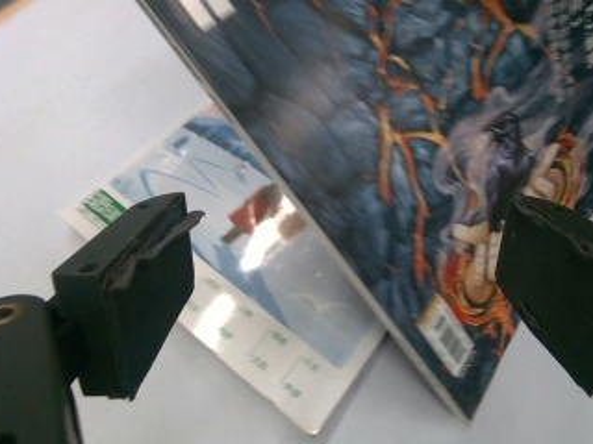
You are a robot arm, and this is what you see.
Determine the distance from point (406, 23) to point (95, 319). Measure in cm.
16.2 cm
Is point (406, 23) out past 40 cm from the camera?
no
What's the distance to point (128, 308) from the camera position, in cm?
7.3 cm
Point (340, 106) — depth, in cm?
15.6 cm
